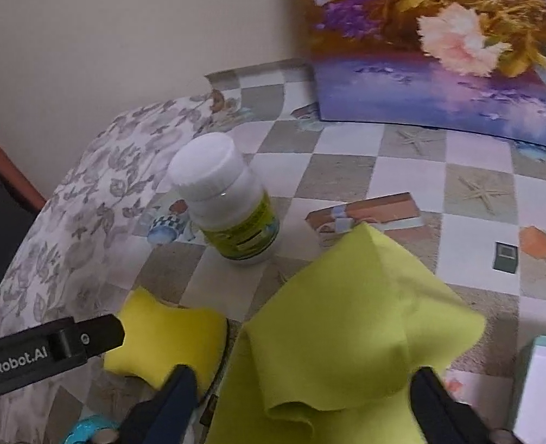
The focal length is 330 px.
Prompt: How much more distant from the viewpoint is point [306, 67] than point [146, 264]? Tell me briefly.
Response: The front-to-back separation from point [146, 264] back to point [306, 67] is 6.1 cm.

Prompt: What's the front-to-back distance from point [488, 285] to point [469, 33], relative to the camera? Tell me briefly.
Response: The camera's distance to point [469, 33] is greater than its distance to point [488, 285] by 3.7 cm.

Prompt: Checking: how far is point [188, 164] from my camera right now? Tell me briefly.
Response: Point [188, 164] lies at roughly 21.7 cm from the camera.

Prompt: Give the depth of point [221, 138] relative to the camera. Tell me briefly.
Response: The camera sees point [221, 138] at a depth of 22.2 cm.

Prompt: Depth to point [535, 400], please. Tell me briefly.
Response: The depth of point [535, 400] is 13.7 cm.

Prompt: Estimate the true distance between point [221, 138] and point [535, 400]. Tell me briefly.
Response: Straight-line distance, point [221, 138] to point [535, 400]: 27.2 cm.

